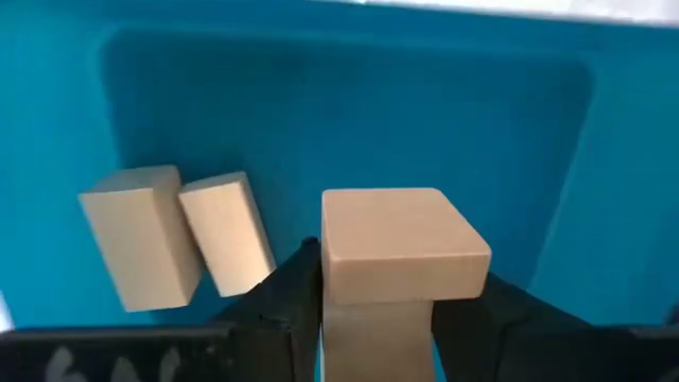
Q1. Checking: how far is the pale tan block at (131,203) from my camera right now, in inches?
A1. 5.4

